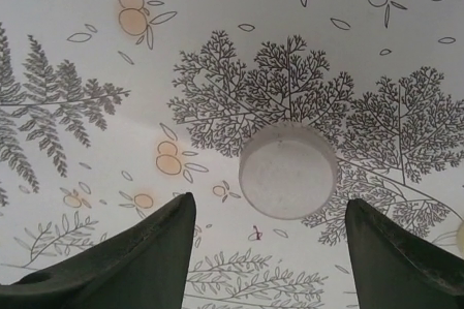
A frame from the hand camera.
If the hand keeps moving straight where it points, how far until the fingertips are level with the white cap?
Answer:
0.6 inches
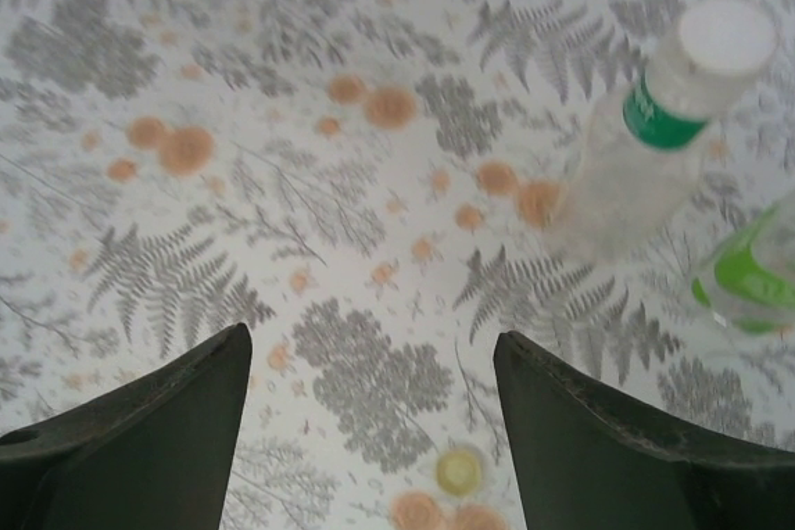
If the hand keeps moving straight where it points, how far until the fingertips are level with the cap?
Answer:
1.9 inches
